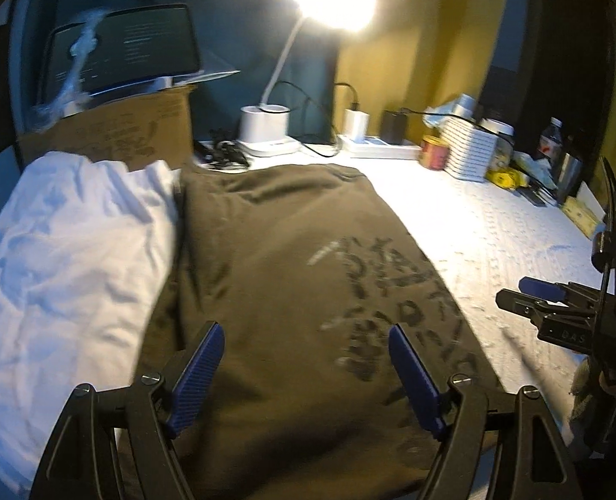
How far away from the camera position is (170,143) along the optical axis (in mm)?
326

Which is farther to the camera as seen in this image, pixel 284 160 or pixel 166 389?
pixel 284 160

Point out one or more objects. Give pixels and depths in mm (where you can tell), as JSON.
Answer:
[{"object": "folded olive shirt", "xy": [292, 283], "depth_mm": 195}, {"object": "white garment", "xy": [65, 266]}]

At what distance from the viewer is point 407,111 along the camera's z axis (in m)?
0.456

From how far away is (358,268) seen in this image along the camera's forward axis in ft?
0.717

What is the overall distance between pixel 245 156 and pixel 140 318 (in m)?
0.298

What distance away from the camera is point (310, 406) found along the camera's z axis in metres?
0.121

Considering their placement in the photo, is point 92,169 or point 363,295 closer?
point 363,295

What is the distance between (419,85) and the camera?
44.2cm

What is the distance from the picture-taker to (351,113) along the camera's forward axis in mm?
451

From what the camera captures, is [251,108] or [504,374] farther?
[251,108]

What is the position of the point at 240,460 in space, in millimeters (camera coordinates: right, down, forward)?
(-32, 100, 93)

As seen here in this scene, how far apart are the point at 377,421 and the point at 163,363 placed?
0.433 ft

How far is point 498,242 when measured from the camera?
1.000ft

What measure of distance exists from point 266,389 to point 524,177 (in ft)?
2.254

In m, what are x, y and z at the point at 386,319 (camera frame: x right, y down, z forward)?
(0.058, 0.051, 0.183)

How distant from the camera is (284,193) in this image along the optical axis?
0.294m

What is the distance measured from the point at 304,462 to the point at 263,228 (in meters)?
0.198
